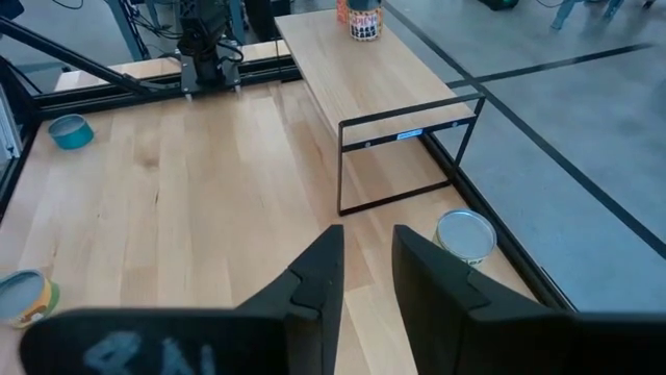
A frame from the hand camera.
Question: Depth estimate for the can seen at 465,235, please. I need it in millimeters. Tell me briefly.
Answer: It's about 395 mm away.

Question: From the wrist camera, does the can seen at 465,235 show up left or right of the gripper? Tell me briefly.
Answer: My answer: right.

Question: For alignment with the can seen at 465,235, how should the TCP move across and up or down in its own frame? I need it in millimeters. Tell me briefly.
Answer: Move 146 mm right and 139 mm down.

